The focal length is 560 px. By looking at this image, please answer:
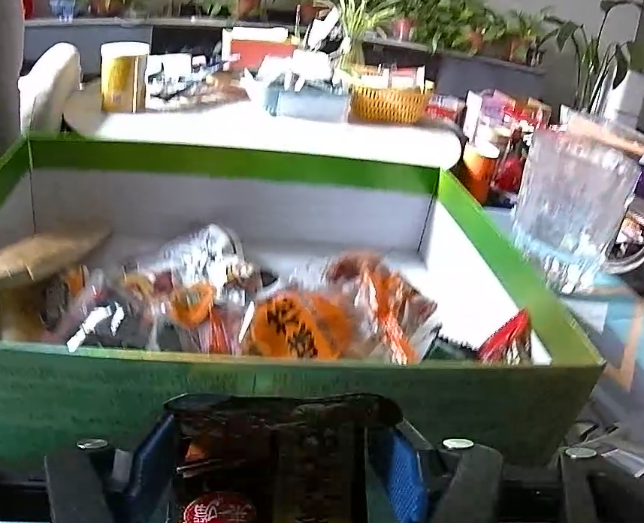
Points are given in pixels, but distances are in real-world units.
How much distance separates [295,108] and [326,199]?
65.3 centimetres

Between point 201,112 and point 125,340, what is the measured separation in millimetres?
833

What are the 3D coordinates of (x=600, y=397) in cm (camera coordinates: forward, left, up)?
(29.4, -16.4, -7.7)

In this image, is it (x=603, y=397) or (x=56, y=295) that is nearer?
(x=56, y=295)

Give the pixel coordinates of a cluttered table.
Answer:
(255, 115)

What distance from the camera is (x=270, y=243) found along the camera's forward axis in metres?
0.378

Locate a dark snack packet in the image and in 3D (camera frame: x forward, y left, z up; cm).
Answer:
(270, 491), at (12.6, 1.2, -5.5)

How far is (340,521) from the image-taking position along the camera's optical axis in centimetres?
12.4

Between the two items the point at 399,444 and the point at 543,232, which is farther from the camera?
the point at 543,232

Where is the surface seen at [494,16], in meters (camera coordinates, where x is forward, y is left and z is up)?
(2.540, -0.877, 1.222)

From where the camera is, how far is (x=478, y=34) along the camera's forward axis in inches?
100.33

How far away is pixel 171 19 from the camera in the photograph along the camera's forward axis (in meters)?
2.168

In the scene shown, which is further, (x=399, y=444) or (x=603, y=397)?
(x=603, y=397)

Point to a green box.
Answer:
[194, 385]

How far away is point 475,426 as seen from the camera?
203mm

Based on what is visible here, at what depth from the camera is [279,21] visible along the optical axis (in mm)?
2342

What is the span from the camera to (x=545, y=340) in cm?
24.1

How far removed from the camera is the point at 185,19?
7.197 ft

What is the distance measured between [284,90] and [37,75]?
426 mm

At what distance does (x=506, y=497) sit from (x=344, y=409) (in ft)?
0.172
